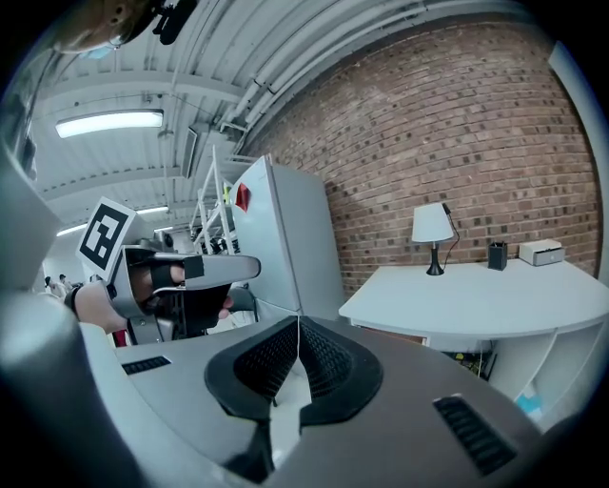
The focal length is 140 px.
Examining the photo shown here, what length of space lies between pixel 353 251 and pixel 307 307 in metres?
0.56

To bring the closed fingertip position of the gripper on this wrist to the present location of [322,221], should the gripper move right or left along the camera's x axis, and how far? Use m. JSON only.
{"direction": "right", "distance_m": 0.150}

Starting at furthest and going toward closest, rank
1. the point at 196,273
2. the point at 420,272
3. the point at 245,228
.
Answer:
the point at 245,228
the point at 420,272
the point at 196,273

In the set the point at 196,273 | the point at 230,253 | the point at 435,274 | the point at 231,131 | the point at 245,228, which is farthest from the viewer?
the point at 231,131

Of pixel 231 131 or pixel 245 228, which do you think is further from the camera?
pixel 231 131

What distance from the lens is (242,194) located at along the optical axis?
0.80m

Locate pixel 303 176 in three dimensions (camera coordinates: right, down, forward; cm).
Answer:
(1.0, -44.4, 88.8)

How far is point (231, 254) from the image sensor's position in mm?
1064

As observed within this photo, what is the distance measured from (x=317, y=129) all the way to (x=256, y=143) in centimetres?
99.8

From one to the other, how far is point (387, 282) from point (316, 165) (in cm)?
103.9

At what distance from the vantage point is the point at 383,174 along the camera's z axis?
0.82m

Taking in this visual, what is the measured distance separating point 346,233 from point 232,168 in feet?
3.77

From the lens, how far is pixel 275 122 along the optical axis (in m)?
1.33

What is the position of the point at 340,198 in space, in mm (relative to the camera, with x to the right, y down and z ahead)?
(298, -357, 1067)

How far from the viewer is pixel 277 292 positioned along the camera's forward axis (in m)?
0.81

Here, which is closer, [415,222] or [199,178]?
[415,222]

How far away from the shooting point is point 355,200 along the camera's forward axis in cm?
98.9

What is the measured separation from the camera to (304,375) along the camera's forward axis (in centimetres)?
85.1

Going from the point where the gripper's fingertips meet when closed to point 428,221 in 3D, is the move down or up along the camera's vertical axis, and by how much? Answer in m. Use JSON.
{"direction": "up", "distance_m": 0.164}

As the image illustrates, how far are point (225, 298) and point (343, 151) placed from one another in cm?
118.1

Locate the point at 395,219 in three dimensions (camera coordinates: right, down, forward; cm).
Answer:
(60.5, -16.3, 83.0)

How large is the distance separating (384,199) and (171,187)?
160.83 inches

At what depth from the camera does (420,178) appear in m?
0.67

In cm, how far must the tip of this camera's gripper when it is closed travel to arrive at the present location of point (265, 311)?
96.1

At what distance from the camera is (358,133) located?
0.84 m

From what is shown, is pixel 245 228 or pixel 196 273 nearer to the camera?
pixel 196 273

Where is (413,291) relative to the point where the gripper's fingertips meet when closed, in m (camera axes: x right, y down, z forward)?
(0.511, 0.155, 0.433)
